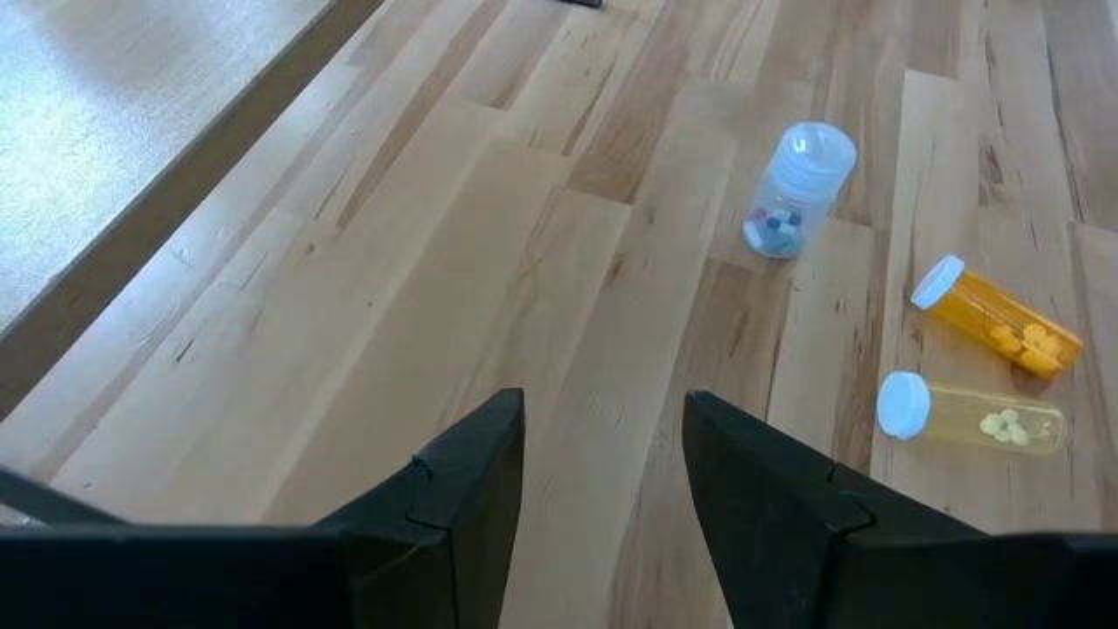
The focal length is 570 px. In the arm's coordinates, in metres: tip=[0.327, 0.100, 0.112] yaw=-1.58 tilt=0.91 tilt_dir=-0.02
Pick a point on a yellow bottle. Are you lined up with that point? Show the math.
Yellow bottle: at (979, 416)
Going straight down, the gripper lands at: (589, 546)
Offset right in the picture: about 0.168 m
Offset up in the picture: about 0.050 m
Picture right, in the arm's axes = (cos(yaw), sin(yaw)) = (cos(-1.58), sin(-1.58)) = (-0.009, -1.000)
Picture up, in the arm's axes = (-sin(yaw), cos(yaw)) = (1.000, -0.009)
Move = offset right * picture right + offset up * picture up = 0.168 * (-0.009, -1.000) + 0.050 * (1.000, -0.009) = (0.048, -0.168) m
Goal = tip + move = (0.327, 0.100) + (0.048, -0.168) = (0.375, -0.068) m
Distance to move = sqrt(0.048^2 + (-0.168)^2) = 0.175 m
Lined up (within 0.02 m)? 0.175 >= 0.02, so no
